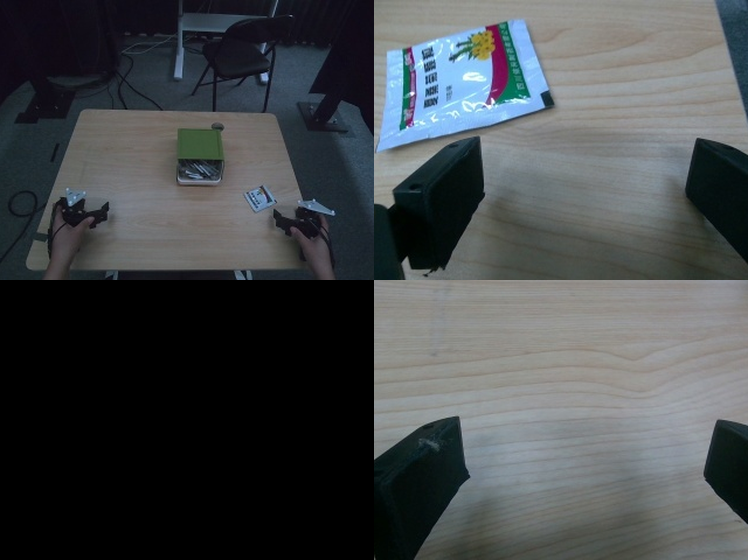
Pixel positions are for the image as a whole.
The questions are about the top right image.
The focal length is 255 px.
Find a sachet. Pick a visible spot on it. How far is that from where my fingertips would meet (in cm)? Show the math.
Where the fingertips would meet: pixel (579, 154), depth ≈ 11.2 cm
Sachet: pixel (460, 82), depth ≈ 13.2 cm
Forward = object depth - fingertip depth = 13.2 - 11.2 = 2.0 cm
Right of the fingertips ≈ -6.0 cm
Down from the fingertips ≈ -3.7 cm
Straight-line distance = √(forward² + right² + down²) = √(2.0² + (-6.0)² + (-3.7)²) = 7.3 cm
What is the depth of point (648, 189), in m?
0.104
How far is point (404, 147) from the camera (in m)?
0.123
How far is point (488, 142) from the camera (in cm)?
12.1
